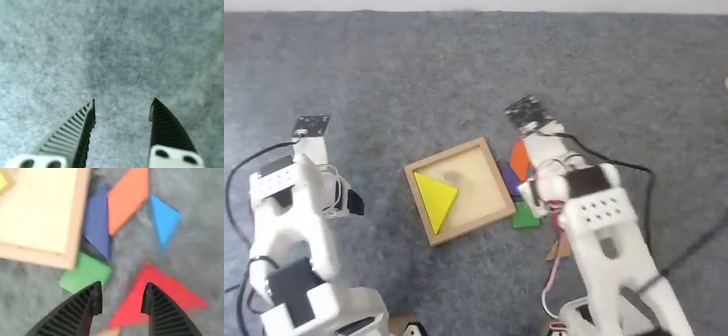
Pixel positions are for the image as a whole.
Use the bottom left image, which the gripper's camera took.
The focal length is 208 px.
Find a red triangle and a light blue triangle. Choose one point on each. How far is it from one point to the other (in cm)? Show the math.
Red triangle: at (172, 289), depth ≈ 19.3 cm
Light blue triangle: at (164, 219), depth ≈ 18.6 cm
Offset in the image plane ≈ 6.4 cm
Depth offset = 19.3 - 18.6 = 0.7 cm
Total distance = sqrt(offset in the image plane^2 + depth offset^2) = sqrt(6.4^2 + 0.7^2) = 6.4 cm
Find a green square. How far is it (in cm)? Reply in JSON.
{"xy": [84, 277], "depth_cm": 18.0}
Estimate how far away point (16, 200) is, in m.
0.176
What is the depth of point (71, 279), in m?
0.180
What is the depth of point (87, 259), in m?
0.180
